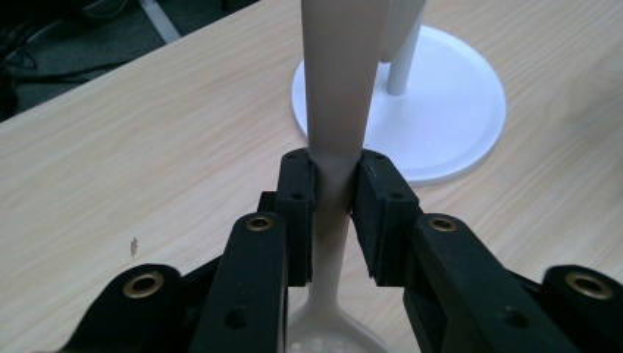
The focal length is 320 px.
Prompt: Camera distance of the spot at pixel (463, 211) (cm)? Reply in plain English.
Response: Measured from the camera, the spot at pixel (463, 211) is 26.7 centimeters away.

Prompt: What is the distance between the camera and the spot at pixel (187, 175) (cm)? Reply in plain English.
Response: The distance from the camera to the spot at pixel (187, 175) is 29.5 centimeters.

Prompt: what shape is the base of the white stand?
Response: Round, a flat disc

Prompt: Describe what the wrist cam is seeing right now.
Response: A black two-jaw gripper is closed on the pale handle of a utensil that widens toward the bottom of the frame. Behind it, a white stand with a round base and a post sits on a light wood-grain table. Some dark floor and cables show at the top left.

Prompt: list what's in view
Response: Black gripper jaws, pale utensil, white stand, wooden table, cables, dark floor

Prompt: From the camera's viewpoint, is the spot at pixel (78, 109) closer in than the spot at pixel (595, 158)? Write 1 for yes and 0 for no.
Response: 0

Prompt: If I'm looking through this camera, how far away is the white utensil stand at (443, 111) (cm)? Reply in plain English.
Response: The range from the camera to the white utensil stand at (443, 111) is 30.4 centimeters.

